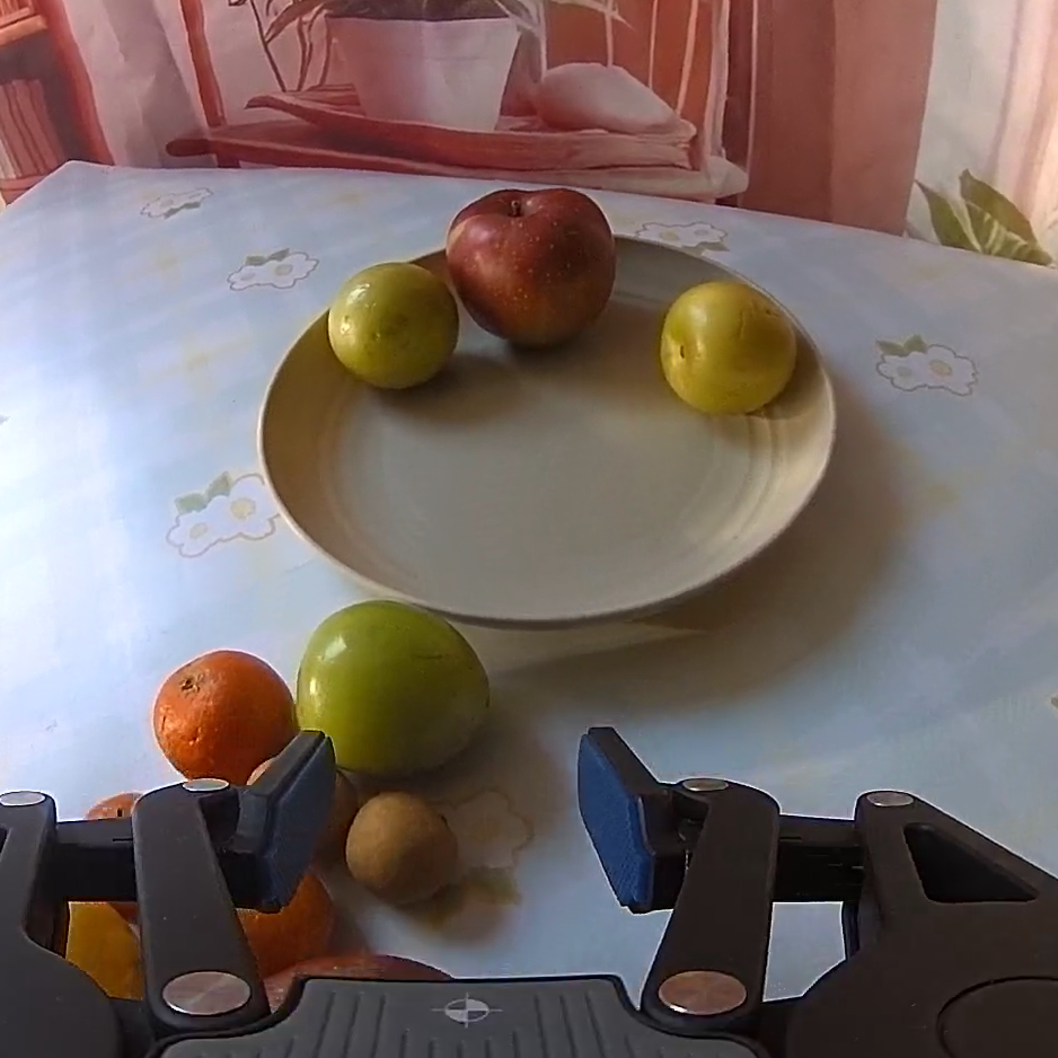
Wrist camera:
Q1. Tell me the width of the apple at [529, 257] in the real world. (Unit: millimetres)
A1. Roughly 61 millimetres.

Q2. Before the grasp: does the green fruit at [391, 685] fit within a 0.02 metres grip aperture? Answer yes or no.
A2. No.

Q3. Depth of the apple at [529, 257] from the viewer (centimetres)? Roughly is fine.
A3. Roughly 28 centimetres.

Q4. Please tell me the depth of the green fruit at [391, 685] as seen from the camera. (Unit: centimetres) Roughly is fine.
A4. Roughly 20 centimetres.

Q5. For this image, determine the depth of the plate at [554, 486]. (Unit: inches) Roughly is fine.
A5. Roughly 11 inches.

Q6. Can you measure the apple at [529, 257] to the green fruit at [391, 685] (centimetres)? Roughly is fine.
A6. Roughly 16 centimetres.

